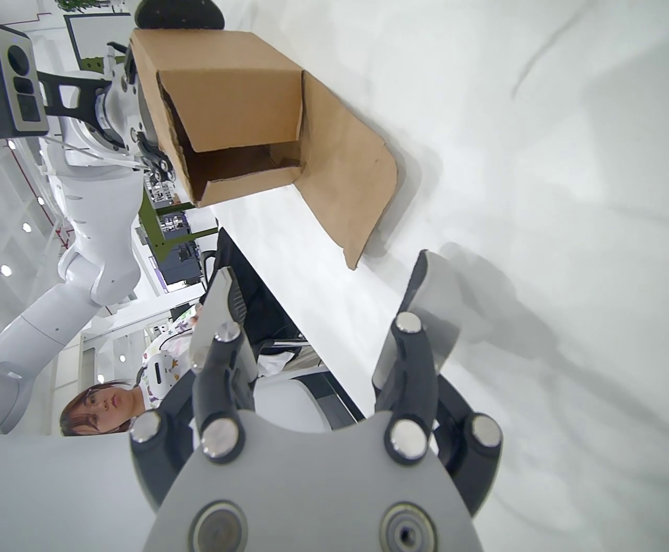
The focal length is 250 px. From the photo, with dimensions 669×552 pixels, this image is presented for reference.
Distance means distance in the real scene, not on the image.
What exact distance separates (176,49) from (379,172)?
4.89 inches

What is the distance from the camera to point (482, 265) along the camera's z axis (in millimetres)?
96

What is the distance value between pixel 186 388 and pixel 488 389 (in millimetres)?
129

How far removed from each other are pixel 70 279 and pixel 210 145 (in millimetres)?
507

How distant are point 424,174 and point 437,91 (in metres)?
0.03

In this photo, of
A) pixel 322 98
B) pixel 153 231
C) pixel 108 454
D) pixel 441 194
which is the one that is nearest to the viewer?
pixel 441 194

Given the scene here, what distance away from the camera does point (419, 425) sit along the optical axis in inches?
2.38

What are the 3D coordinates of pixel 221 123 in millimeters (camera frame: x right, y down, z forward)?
(-61, -76, 133)

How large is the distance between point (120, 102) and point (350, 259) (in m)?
0.22

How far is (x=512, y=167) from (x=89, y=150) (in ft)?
1.15

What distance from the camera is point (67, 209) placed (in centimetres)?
30.2

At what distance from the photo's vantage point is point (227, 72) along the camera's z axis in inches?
4.67

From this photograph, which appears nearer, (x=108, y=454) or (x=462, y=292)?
(x=462, y=292)

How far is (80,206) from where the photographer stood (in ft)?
1.00

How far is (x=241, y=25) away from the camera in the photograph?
0.19 metres

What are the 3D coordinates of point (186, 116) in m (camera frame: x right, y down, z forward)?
(-0.074, -0.073, 0.121)

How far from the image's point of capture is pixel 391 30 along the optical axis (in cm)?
9.1

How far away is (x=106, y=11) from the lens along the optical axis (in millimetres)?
2411

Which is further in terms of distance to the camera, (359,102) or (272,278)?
(272,278)

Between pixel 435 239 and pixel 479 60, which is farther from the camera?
pixel 435 239

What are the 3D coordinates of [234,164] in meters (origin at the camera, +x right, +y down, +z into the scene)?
(-0.071, -0.071, 0.179)

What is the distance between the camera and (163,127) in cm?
13.9

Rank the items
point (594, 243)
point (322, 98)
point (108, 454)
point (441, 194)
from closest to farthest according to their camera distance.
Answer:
point (594, 243) → point (441, 194) → point (322, 98) → point (108, 454)
